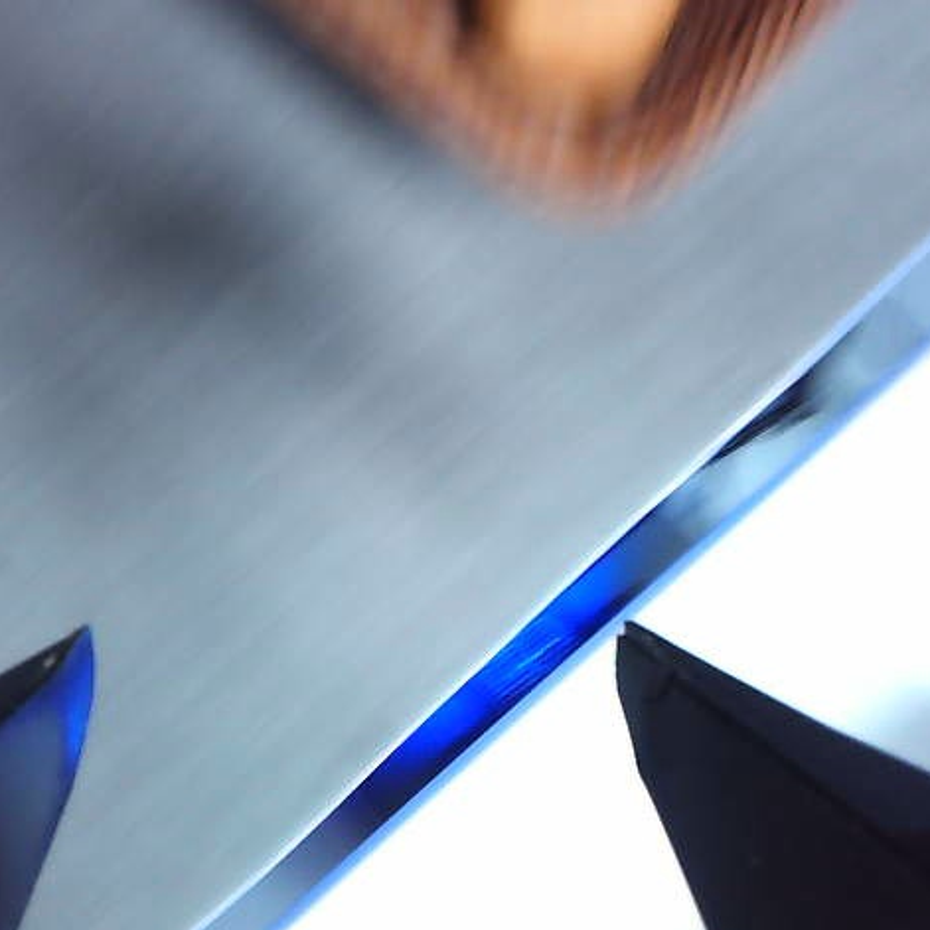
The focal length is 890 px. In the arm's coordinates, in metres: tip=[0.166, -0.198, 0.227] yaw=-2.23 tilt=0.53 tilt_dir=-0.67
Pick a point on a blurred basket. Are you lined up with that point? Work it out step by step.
Blurred basket: at (561, 101)
Going straight down, the gripper lands at: (354, 637)
Gap right in the image ≈ 0.072 m
Gap up in the image ≈ 0.183 m
Image right, in the arm's axes = (cos(yaw), sin(yaw)) = (cos(-2.23), sin(-2.23)) = (-0.612, -0.790)
Image up, in the arm's axes = (-sin(yaw), cos(yaw)) = (0.790, -0.612)
Move = gap right × image right + gap up × image up = 0.072 × (-0.612, -0.790) + 0.183 × (0.790, -0.612) = (0.101, -0.169) m
Goal = tip + move = (0.166, -0.198) + (0.101, -0.169) = (0.267, -0.367) m
Length of the move = √(0.101² + (-0.169)²) = 0.197 m
Lined up (within 0.02 m)? 0.197 ≥ 0.02, so no
